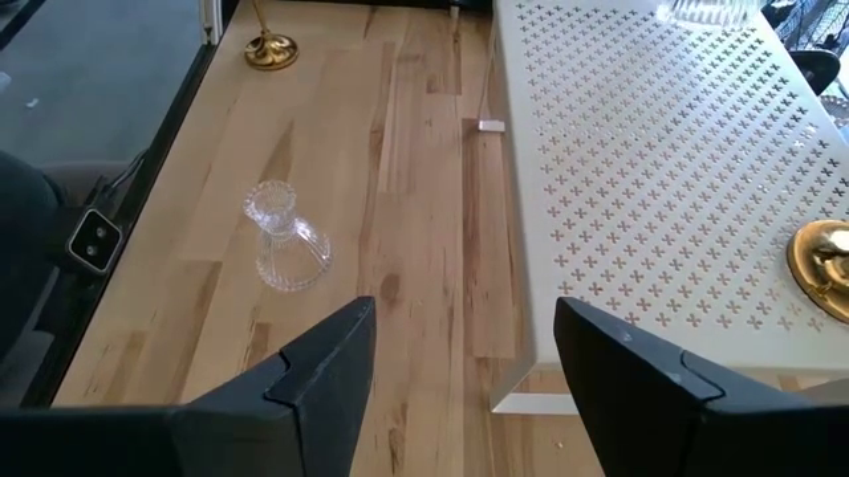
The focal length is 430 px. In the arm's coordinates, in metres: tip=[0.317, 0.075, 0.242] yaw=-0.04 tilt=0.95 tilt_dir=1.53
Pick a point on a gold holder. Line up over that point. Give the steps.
Gold holder: at (817, 249)
Spot straight below the gripper: (445, 450)
Error right in the image ≈ 0.204 m
Error up in the image ≈ 0.080 m
Image right, in the arm's axes = (cos(yaw), sin(yaw)) = (cos(-0.04), sin(-0.04)) = (0.999, -0.040)
Image up, in the arm's axes = (-sin(yaw), cos(yaw)) = (0.040, 0.999)
Move = error right × image right + error up × image up = 0.204 × (0.999, -0.040) + 0.080 × (0.040, 0.999) = (0.207, 0.072) m
Goal = tip + move = (0.317, 0.075) + (0.207, 0.072) = (0.524, 0.147) m
Length of the move = √(0.207² + 0.072²) = 0.219 m
Lined up before the move (within 0.02 m)? 0.219 ≥ 0.02, so no
